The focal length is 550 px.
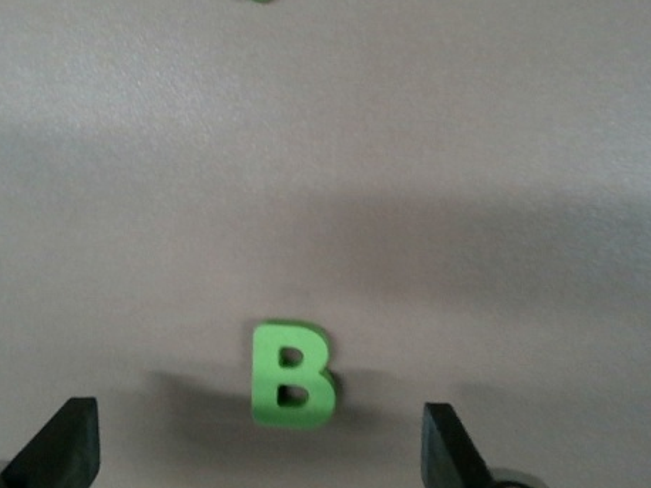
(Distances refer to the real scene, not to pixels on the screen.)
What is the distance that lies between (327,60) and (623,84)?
3.32 inches

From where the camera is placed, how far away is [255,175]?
0.165 m

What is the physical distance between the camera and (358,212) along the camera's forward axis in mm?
165

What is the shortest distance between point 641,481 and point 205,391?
135mm

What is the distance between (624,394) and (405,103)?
10.8 cm

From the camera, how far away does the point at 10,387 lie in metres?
0.176

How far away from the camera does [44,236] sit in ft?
0.556

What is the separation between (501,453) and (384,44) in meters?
0.128

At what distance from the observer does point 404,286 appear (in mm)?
168

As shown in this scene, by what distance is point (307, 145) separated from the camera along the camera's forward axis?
0.535 feet

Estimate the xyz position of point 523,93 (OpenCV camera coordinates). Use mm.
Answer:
(57, -43, 159)

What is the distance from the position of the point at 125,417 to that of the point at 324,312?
73mm

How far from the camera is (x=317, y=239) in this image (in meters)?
0.167

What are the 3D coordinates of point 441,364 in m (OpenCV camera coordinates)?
(0.035, 0.036, 0.171)

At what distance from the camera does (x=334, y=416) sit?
17.4 cm

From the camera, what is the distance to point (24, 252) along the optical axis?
17.0 centimetres

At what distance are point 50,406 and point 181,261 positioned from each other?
66mm

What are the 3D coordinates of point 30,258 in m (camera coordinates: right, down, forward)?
(-0.094, 0.005, 0.170)
